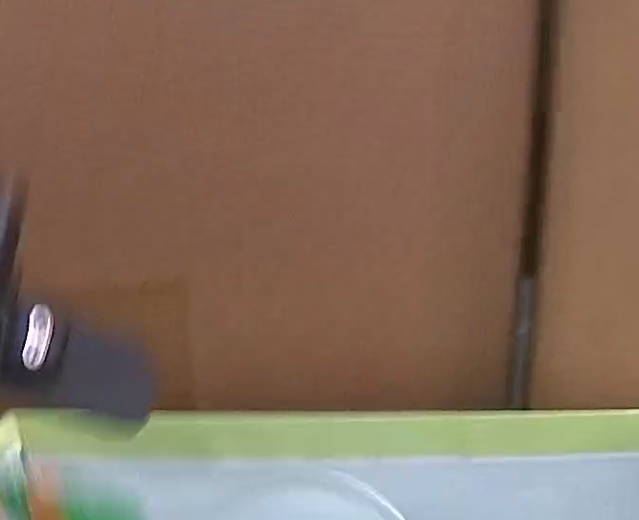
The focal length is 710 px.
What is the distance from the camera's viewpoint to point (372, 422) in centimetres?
24.8

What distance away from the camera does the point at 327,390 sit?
0.272 m

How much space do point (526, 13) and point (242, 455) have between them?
7.60 inches

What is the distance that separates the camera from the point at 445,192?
25.9 cm

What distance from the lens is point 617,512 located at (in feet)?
0.822

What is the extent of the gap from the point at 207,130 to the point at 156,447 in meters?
0.117

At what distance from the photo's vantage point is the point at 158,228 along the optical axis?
0.261 m

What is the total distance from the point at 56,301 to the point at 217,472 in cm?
9.1

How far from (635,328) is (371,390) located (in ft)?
0.351

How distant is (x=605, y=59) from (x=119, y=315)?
0.205 m

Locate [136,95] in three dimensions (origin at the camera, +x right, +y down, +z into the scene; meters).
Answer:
(-0.068, -0.061, 0.253)

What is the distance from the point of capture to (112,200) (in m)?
0.259

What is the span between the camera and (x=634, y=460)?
0.807ft

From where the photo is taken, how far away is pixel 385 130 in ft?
0.837

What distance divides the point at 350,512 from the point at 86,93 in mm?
185

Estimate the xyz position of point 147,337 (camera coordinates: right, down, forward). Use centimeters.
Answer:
(-6.7, 2.8, 26.8)

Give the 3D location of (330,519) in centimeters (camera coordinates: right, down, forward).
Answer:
(0.3, 9.6, 25.5)

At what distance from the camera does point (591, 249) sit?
0.832 ft
